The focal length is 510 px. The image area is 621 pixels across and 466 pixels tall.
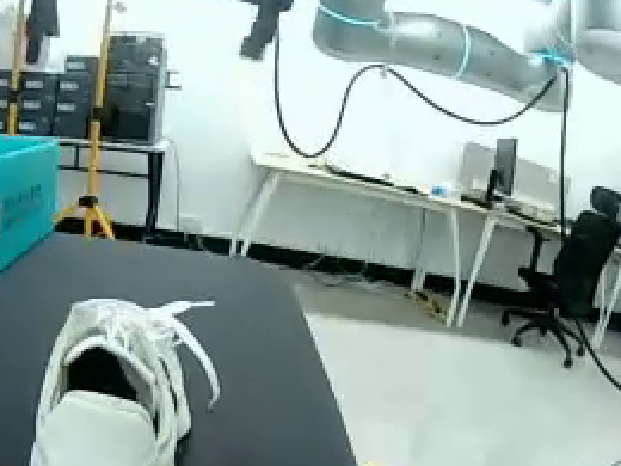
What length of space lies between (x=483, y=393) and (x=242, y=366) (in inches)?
85.23

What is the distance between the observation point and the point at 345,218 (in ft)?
11.50

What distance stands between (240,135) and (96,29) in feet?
3.82

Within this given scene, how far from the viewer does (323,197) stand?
343.5 cm

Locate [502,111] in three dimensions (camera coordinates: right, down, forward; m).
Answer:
(1.471, -0.911, 3.503)

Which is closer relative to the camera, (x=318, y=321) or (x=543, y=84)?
(x=543, y=84)

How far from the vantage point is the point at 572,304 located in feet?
9.46

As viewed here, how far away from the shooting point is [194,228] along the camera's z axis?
329.6cm

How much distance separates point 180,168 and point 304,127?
33.71 inches

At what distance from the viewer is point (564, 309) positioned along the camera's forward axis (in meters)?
2.93

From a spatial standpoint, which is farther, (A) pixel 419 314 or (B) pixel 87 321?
(A) pixel 419 314

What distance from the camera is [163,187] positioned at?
3.19m

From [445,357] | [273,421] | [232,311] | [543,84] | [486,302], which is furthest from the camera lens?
[486,302]

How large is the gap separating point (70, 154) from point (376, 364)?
228.7 centimetres

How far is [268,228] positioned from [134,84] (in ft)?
4.30

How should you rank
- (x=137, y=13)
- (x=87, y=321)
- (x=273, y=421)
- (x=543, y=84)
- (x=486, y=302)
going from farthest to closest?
(x=486, y=302), (x=137, y=13), (x=543, y=84), (x=273, y=421), (x=87, y=321)

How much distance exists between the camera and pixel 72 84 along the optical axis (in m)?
2.58

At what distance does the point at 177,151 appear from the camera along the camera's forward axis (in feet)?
10.37

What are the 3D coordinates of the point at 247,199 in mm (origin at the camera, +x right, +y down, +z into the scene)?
(-413, -221, 3316)

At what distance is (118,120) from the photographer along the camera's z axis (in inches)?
105.42

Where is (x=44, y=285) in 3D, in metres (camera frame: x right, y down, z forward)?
(-0.326, 0.061, 0.557)

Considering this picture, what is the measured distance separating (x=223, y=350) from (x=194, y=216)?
2850mm

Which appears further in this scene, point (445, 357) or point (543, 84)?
point (445, 357)
